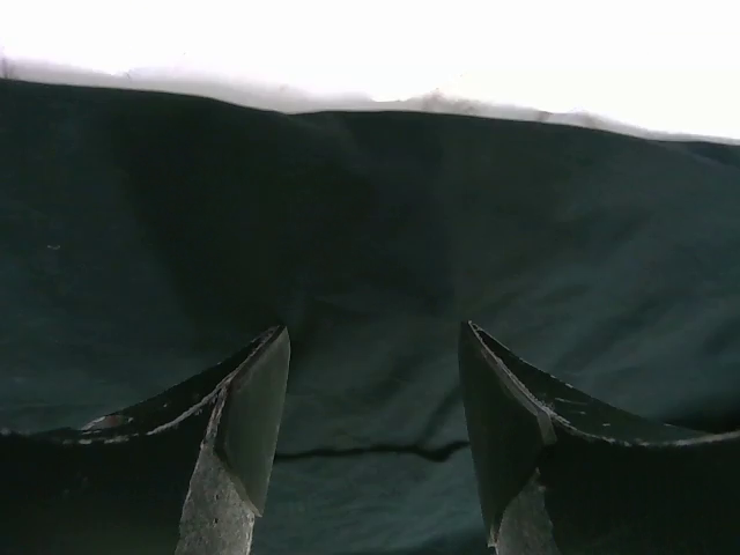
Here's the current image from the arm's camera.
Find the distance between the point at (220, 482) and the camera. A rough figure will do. Maybe 8cm.
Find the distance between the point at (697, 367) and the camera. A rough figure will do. Maybe 22cm.
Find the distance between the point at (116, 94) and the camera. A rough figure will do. Maybe 10cm.
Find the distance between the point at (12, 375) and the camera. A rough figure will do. Maybe 13cm.
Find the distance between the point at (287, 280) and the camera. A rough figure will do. Maybe 14cm.
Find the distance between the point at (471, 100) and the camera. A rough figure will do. Maybe 13cm.
